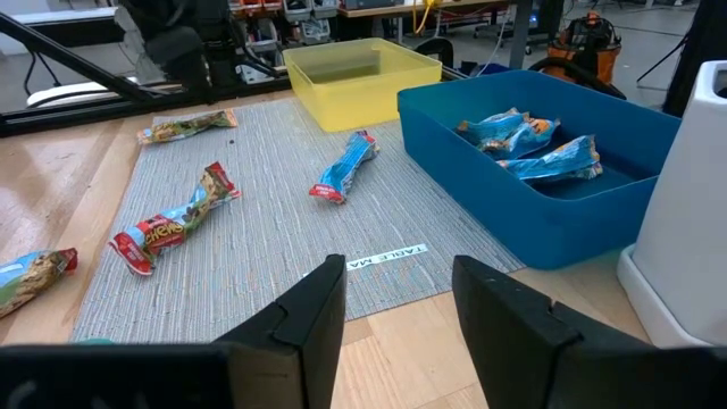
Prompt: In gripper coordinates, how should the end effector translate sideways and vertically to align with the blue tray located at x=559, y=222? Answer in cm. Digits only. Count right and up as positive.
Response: (11.3, -3.6)

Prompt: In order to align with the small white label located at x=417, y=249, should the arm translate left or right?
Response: right

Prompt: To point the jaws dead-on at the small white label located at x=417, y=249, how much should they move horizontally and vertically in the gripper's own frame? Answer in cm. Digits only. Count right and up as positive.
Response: (3.1, -7.9)

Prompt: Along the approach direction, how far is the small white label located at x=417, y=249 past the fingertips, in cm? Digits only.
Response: 16.9

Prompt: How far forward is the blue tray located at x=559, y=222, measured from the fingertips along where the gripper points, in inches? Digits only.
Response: 4.8

